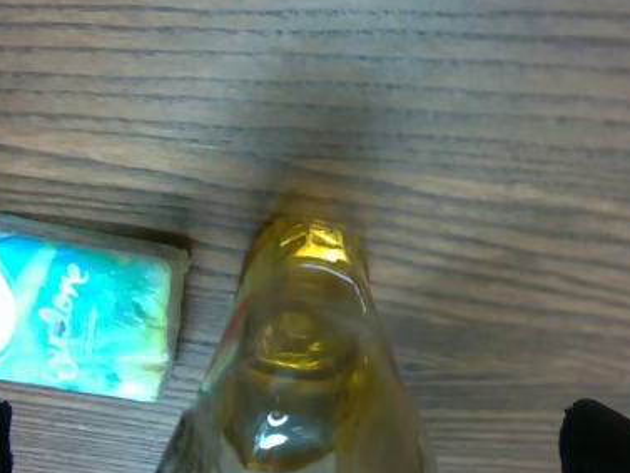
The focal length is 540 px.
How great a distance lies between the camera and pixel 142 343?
179mm

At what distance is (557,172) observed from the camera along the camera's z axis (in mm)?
195

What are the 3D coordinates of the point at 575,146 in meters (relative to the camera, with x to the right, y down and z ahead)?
(0.092, -0.032, 0.193)

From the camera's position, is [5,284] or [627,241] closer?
[5,284]

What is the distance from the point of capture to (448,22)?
0.602 feet

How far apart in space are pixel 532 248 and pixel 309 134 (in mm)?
92

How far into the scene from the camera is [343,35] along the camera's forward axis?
18.4 centimetres

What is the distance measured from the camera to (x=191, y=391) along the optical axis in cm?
21.3

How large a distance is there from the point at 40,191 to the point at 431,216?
0.143 m

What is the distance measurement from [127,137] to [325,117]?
0.070 m

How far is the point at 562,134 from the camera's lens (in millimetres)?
192

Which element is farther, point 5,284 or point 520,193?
point 520,193

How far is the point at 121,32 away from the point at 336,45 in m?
0.074

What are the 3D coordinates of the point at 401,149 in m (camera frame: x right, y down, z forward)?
(0.031, -0.031, 0.193)

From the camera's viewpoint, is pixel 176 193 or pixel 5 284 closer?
pixel 5 284

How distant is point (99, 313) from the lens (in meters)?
0.175

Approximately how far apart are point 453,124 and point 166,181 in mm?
104

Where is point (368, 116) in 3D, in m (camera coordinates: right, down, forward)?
(0.019, -0.042, 0.190)

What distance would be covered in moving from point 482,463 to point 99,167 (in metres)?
0.188

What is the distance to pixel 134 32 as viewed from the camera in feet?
0.600

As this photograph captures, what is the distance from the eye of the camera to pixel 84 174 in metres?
0.193
